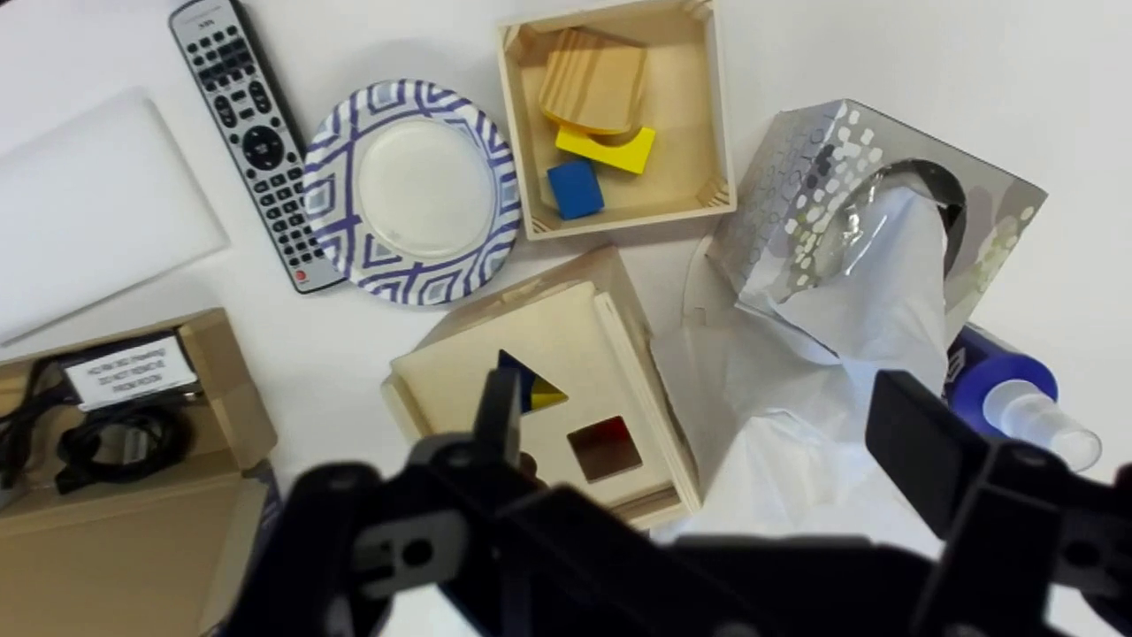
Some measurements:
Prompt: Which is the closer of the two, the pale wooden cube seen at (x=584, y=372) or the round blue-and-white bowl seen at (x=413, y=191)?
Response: The pale wooden cube

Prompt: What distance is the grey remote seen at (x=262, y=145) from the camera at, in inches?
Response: Roughly 17.5 inches

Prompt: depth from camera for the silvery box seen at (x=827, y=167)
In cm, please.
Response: Roughly 31.1 centimeters

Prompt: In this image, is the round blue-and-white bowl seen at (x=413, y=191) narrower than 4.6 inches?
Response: No

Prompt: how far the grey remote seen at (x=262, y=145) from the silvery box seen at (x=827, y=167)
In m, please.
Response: Roughly 0.364 meters

